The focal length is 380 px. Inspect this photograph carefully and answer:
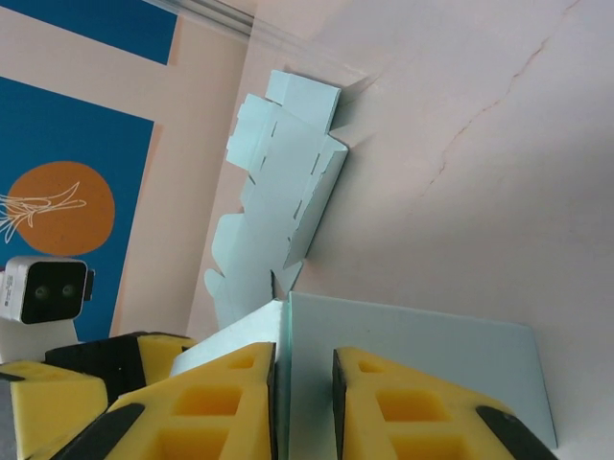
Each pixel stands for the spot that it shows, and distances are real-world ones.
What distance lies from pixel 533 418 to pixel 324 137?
256mm

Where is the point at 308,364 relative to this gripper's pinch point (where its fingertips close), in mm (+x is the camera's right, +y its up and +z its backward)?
(-1, 1, 4)

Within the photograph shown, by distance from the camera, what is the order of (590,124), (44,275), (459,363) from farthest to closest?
(44,275) > (590,124) > (459,363)

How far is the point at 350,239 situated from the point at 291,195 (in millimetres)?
124

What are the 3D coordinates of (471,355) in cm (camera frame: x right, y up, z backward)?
(5.2, -3.9, -11.8)

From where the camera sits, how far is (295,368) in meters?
0.09

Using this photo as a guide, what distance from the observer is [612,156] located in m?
0.13

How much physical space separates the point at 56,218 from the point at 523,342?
711mm

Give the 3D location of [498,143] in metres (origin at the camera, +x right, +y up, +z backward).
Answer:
(0.087, 0.039, -0.169)

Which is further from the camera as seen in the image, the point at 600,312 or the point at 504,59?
the point at 504,59

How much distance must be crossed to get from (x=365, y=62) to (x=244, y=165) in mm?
264

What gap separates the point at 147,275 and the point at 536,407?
684 mm

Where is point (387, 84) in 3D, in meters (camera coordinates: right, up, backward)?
(0.056, 0.100, -0.258)

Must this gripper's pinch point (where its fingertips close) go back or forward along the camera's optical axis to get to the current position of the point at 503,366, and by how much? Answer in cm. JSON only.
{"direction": "forward", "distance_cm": 2.9}

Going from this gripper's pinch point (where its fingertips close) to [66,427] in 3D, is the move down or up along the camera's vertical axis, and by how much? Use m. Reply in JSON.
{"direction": "down", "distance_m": 0.059}

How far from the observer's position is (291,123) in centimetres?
40.8

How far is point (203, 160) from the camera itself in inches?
28.92

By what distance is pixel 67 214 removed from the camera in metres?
0.64

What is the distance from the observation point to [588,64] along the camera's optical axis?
0.14m

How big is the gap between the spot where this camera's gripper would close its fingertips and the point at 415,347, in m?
0.03

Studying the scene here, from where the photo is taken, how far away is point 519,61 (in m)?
0.17

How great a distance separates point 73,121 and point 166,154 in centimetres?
15.8

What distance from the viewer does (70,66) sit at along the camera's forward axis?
0.63 metres

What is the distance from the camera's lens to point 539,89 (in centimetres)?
15.5

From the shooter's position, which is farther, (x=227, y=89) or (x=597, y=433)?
(x=227, y=89)

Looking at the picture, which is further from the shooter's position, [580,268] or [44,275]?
[44,275]

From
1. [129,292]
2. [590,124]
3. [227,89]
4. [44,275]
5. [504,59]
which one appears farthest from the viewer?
[227,89]
